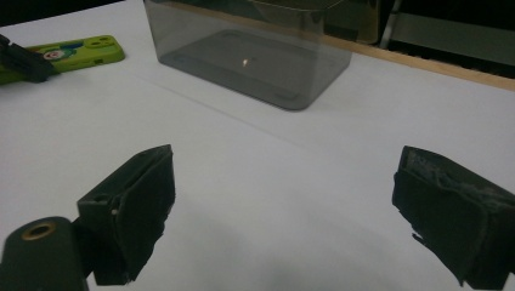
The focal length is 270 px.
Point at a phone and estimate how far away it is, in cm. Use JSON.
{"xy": [78, 53], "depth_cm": 34.7}
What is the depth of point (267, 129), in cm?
25.3
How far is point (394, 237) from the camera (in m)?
0.172
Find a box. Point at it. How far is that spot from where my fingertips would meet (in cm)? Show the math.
Where the fingertips would meet: pixel (277, 160), depth ~ 11.2 cm
Box: pixel (243, 44), depth ~ 25.8 cm
Forward = object depth - fingertip depth = 25.8 - 11.2 = 14.6 cm
Right of the fingertips ~ -2.2 cm
Down from the fingertips ~ -10.5 cm
Total distance = sqrt(forward**2 + right**2 + down**2) = sqrt(14.6**2 + (-2.2)**2 + (-10.5)**2) = 18.1 cm
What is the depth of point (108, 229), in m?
0.060
